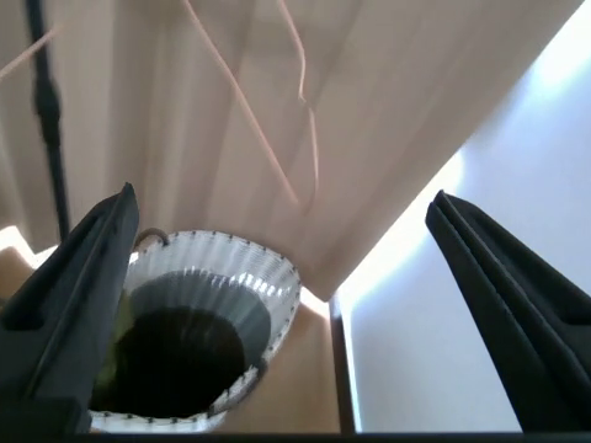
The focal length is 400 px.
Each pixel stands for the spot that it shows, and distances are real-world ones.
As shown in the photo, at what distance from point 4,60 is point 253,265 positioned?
642mm

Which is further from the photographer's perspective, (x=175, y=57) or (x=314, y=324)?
(x=314, y=324)

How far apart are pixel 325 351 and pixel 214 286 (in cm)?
43.4

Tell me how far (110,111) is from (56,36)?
17.3 cm

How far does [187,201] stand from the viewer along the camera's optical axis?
85.7 cm

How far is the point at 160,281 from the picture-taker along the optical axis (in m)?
0.95

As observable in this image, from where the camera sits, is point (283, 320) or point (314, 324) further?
point (314, 324)

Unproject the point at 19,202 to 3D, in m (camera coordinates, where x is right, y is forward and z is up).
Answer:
(-0.732, 0.980, 0.051)

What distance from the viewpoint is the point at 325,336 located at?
124.2 cm

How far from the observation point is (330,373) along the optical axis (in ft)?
3.88

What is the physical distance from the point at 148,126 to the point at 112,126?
0.251ft

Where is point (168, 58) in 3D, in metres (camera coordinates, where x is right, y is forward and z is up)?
(-0.248, 0.752, 0.318)

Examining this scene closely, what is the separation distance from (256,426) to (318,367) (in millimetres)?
247

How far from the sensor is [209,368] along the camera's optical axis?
0.99 m

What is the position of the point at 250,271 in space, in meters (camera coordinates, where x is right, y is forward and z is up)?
(-0.108, 0.931, -0.118)

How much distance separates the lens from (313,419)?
1.09m

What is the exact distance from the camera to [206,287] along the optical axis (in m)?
1.00

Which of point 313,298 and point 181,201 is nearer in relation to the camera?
point 181,201

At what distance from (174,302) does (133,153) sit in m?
0.39

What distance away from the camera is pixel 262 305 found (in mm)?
932

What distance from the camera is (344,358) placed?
1.16 m
